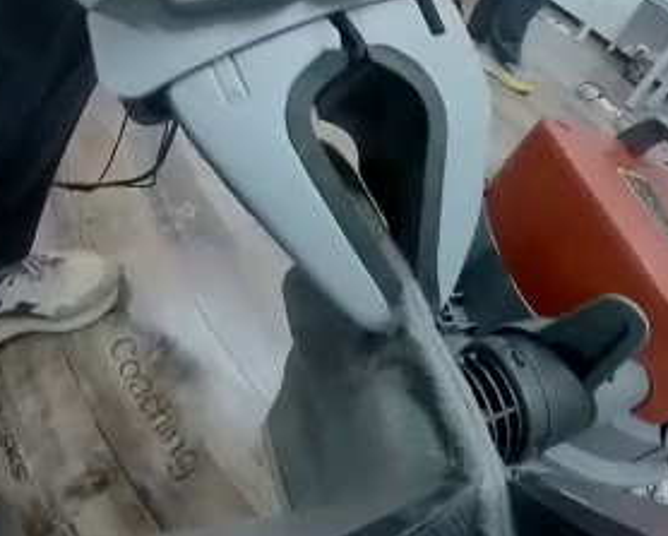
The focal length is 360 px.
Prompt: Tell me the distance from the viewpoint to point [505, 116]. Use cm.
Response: Looks like 111.1 centimeters.

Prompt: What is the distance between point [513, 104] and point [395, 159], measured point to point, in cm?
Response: My estimate is 134.1 centimeters.

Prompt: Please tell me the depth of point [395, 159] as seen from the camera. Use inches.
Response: 5.7 inches, roughly.

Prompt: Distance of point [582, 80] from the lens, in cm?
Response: 173.1 centimeters, roughly.

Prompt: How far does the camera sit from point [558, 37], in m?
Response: 2.305 meters.

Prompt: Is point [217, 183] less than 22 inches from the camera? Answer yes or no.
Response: no

